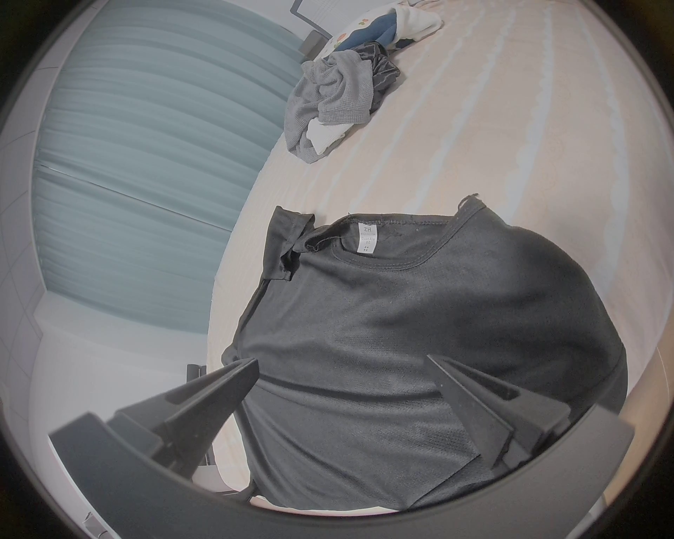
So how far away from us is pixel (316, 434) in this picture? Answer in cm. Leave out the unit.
15.7

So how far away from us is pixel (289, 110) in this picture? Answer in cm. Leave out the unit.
30.9

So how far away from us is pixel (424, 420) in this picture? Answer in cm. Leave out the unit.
9.2

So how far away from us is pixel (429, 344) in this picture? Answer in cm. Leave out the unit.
11.0

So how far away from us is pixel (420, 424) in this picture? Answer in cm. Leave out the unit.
9.3

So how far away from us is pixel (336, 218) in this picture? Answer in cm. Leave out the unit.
23.7

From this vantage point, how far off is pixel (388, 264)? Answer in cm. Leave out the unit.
14.9

